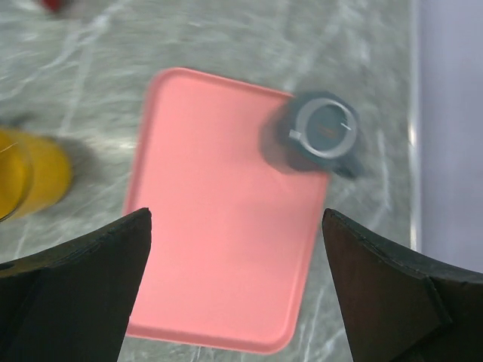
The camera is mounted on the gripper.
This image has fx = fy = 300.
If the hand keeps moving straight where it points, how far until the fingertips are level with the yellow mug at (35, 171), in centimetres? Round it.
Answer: Moving straight along its axis, the tool tip reaches the level of the yellow mug at (35, 171) after 9 centimetres.
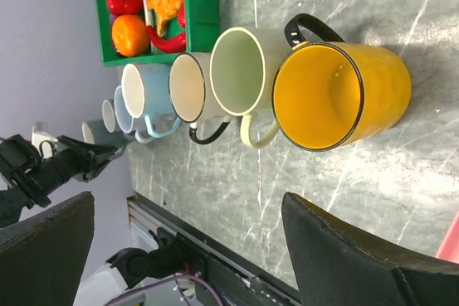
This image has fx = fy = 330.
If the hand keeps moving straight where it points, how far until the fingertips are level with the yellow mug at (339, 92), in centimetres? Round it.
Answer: Moving straight along its axis, the tool tip reaches the level of the yellow mug at (339, 92) after 18 centimetres.
